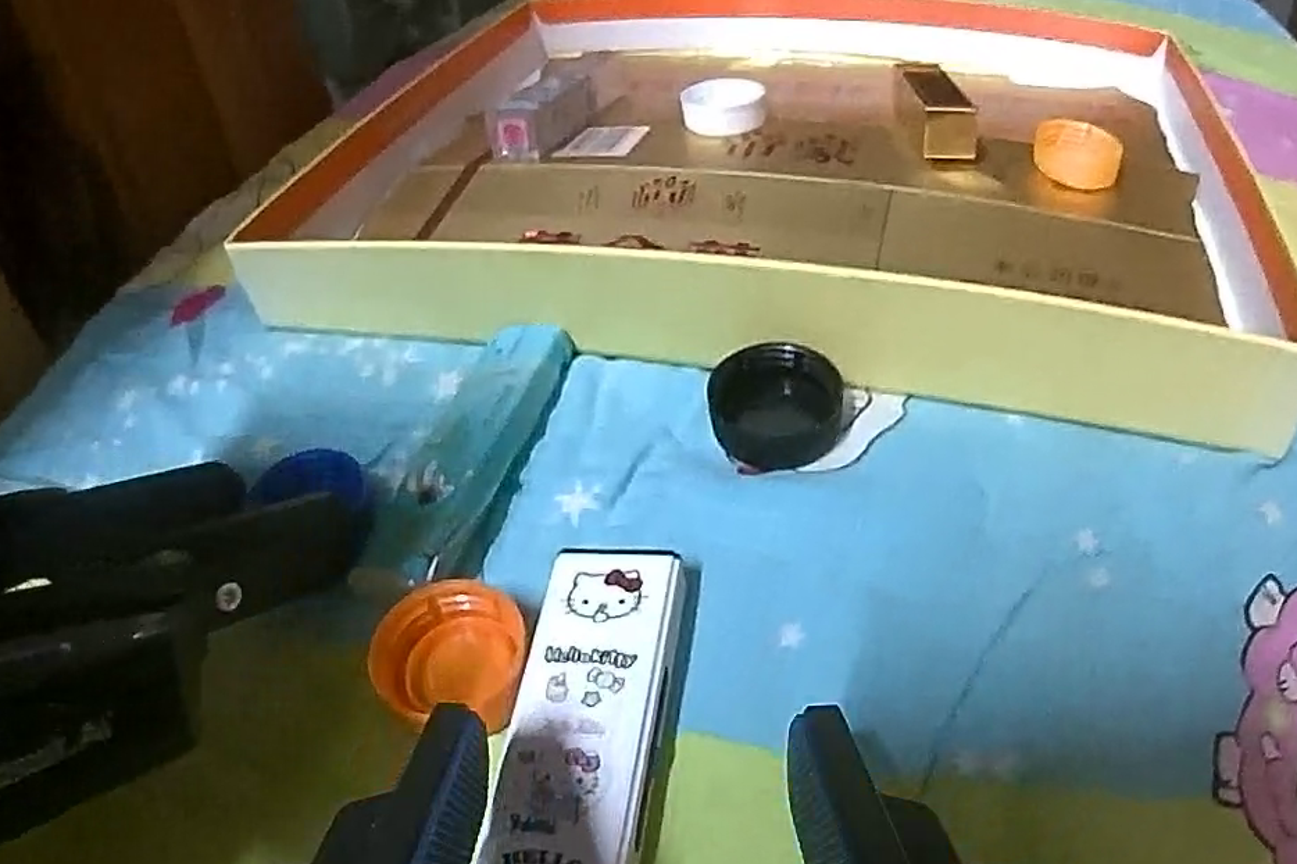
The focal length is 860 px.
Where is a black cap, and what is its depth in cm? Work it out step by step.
Pixel: (779, 406)
Edge pixels: (709, 420), (848, 392)
Size in pixels = √((848 − 709)² + (420 − 392)²) = 142 px
Physical size ≈ 3.1 cm
Distance from the camera = focal length × physical size ÷ size in pixels = 860 × 3.1 ÷ 142 = 18.8 cm
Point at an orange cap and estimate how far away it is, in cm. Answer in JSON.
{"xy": [445, 643], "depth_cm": 16.2}
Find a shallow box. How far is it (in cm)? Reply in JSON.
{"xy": [772, 311], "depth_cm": 18.7}
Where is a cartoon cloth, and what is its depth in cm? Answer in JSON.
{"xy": [1078, 610], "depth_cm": 14.9}
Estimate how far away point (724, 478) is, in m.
0.184
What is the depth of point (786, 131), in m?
0.280
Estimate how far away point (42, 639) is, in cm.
9.0
